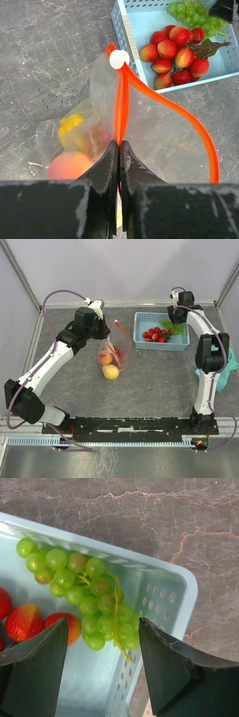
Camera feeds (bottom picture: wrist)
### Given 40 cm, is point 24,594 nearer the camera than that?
Yes.

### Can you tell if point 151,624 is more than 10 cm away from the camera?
Yes.

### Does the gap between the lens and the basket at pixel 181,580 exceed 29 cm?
No.

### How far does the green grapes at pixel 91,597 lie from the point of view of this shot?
18.3 cm.

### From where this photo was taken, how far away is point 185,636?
25.2 cm.

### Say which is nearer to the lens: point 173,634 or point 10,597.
Point 173,634.

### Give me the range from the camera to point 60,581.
17.2 cm.

